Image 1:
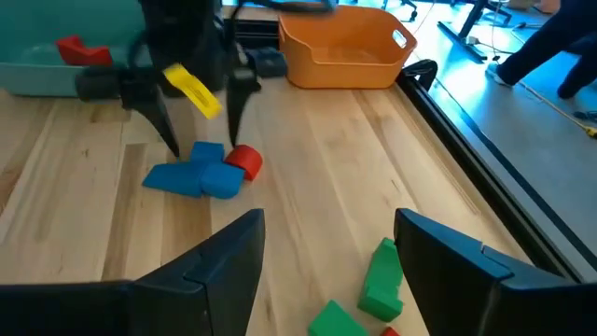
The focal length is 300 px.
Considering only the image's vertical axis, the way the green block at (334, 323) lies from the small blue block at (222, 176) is down.
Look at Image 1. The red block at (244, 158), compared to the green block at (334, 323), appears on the left side in the image.
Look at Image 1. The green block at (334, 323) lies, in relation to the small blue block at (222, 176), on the right side of it in the image.
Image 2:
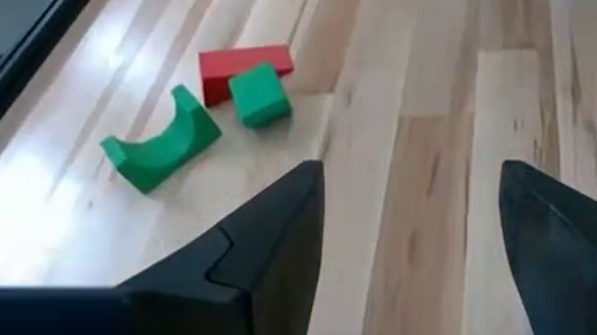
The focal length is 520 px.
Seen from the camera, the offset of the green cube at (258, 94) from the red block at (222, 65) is 3.0 cm to the right, 1.9 cm down and 2.9 cm back.
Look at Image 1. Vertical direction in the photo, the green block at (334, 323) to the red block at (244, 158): up.
